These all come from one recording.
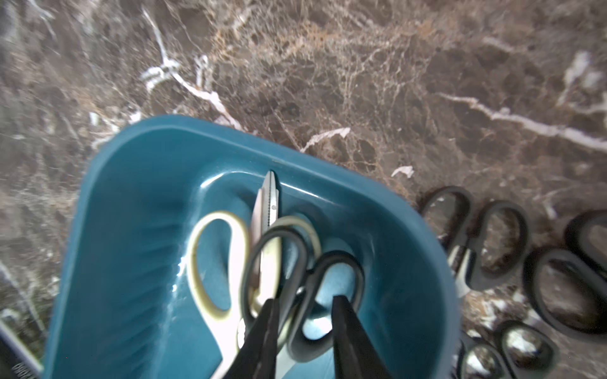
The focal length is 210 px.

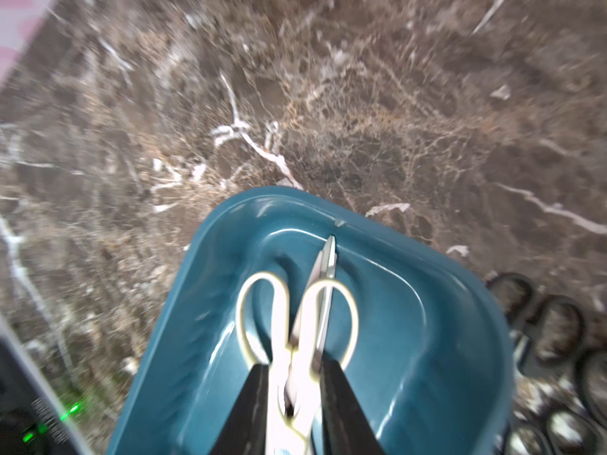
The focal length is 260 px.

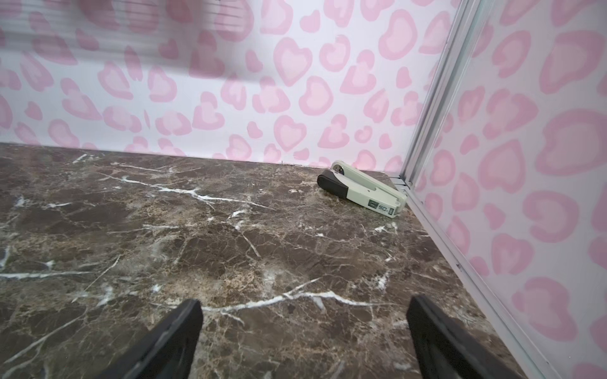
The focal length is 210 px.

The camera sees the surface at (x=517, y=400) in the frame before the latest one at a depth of 17.3 cm.
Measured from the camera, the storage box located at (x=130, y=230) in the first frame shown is 12.0 cm away.
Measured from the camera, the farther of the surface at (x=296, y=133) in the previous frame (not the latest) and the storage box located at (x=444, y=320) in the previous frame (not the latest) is the surface at (x=296, y=133) in the previous frame (not the latest).
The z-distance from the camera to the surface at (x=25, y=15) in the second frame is 24.6 cm.
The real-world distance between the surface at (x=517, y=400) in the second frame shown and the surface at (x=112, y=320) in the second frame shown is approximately 30.7 cm.
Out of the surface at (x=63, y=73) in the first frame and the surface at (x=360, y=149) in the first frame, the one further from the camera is the surface at (x=63, y=73) in the first frame.
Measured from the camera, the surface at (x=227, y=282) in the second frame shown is 18.7 cm away.
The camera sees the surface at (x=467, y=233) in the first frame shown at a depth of 12.6 cm.
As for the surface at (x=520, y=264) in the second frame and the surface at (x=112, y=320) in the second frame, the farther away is the surface at (x=112, y=320) in the second frame.
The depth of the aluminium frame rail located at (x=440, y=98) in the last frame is 42.2 cm.
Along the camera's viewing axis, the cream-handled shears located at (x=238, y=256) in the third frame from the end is 13.2 cm out.
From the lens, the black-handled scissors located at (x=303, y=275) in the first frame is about 11.9 cm away.
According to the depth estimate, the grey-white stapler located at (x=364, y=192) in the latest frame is 35.9 cm from the camera.
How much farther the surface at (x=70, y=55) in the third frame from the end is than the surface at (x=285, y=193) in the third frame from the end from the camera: 3.1 cm.
